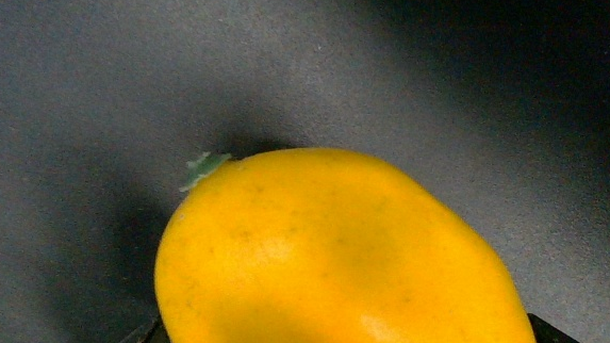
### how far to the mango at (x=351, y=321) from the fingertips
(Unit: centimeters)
I estimate 3.5 centimeters.

